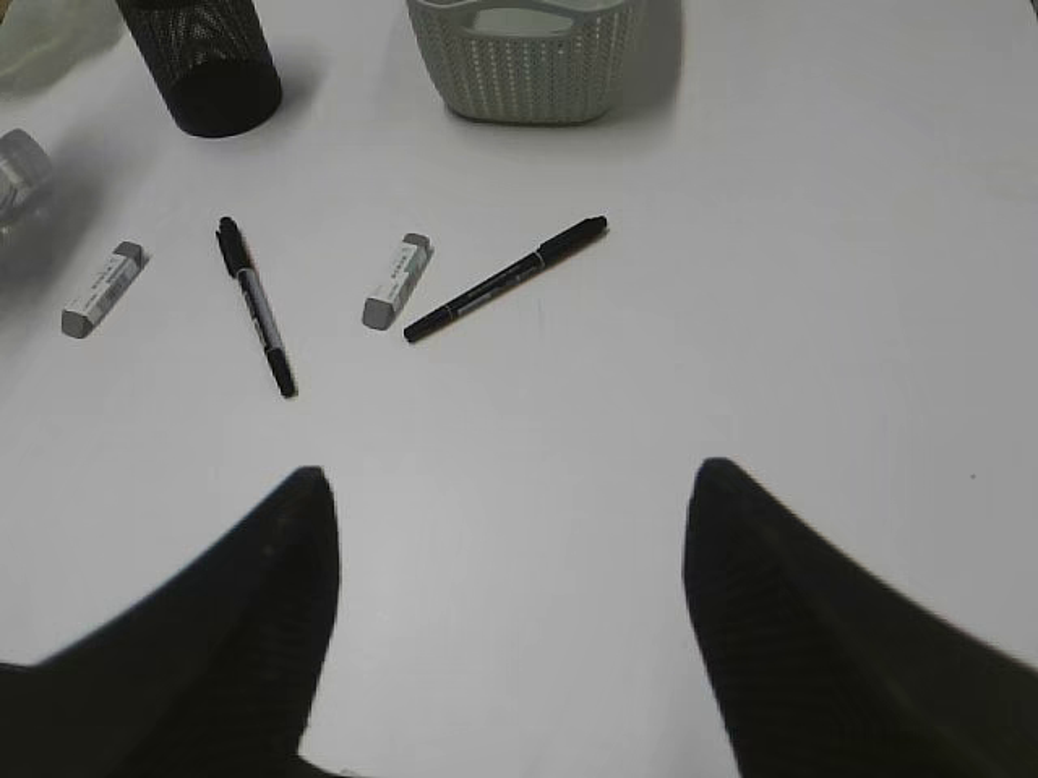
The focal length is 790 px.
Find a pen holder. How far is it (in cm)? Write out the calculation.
Pixel: (198, 57)
Endpoints: (152, 76), (264, 37)
Span in the image = sqrt((264 - 152)^2 + (76 - 37)^2) = 119 px
Real span: about 7.5 cm
Distance = focal length * real span / span in the image = 790 * 7.5 / 119 = 49.8 cm
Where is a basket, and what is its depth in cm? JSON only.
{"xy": [529, 57], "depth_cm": 47.1}
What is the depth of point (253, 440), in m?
0.401
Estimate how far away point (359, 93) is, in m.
0.557
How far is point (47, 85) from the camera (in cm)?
58.1
